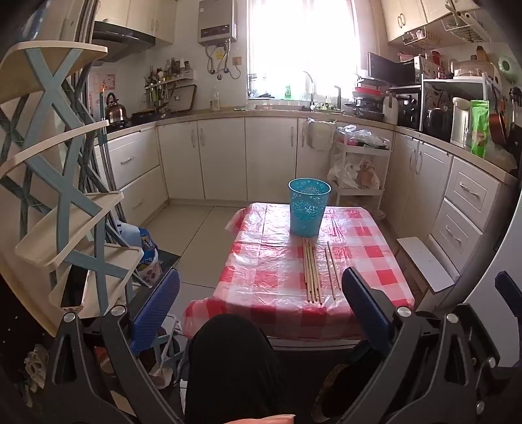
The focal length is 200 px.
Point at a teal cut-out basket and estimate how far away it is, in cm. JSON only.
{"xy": [309, 218], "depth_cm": 59.4}
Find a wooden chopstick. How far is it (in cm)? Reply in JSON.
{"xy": [325, 248], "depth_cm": 58.1}
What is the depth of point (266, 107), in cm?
168.8
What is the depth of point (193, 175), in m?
1.57
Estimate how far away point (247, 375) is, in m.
0.21
